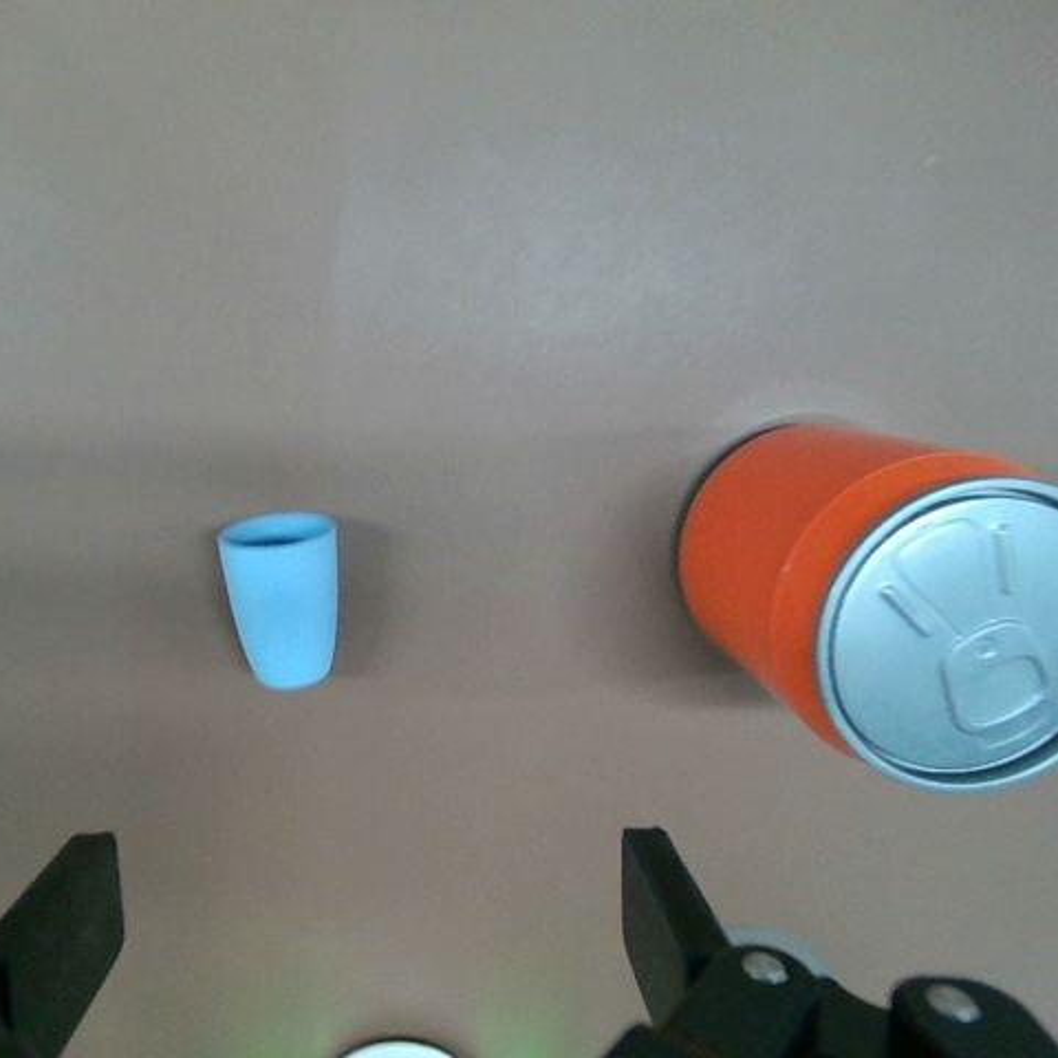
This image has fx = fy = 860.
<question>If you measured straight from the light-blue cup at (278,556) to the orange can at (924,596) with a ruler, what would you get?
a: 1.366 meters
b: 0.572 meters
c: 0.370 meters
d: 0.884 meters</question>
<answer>c: 0.370 meters</answer>
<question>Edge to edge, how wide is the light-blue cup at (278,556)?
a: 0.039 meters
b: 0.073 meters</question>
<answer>b: 0.073 meters</answer>
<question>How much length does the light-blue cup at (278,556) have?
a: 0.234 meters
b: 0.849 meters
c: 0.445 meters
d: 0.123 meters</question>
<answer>d: 0.123 meters</answer>
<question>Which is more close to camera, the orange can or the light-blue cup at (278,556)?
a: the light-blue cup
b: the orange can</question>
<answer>b: the orange can</answer>
